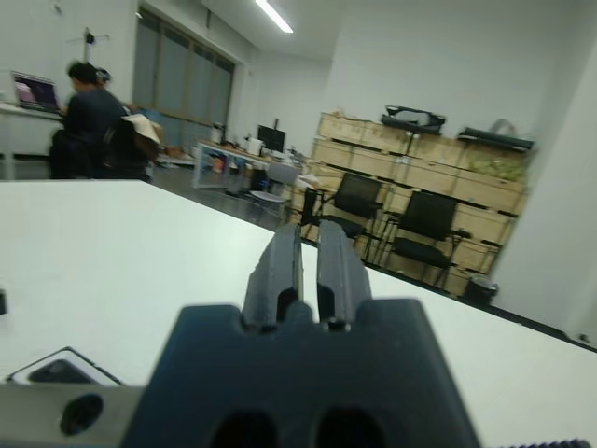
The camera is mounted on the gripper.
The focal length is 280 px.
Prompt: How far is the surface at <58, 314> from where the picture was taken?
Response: Approx. 0.30 m.

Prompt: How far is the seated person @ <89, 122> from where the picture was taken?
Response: Approx. 1.90 m.

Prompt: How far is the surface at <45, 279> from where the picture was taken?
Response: Approx. 0.35 m.

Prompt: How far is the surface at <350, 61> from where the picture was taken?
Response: Approx. 3.03 m.

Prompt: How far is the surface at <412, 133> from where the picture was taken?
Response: Approx. 2.73 m.

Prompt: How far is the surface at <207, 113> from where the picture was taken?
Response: Approx. 5.08 m.

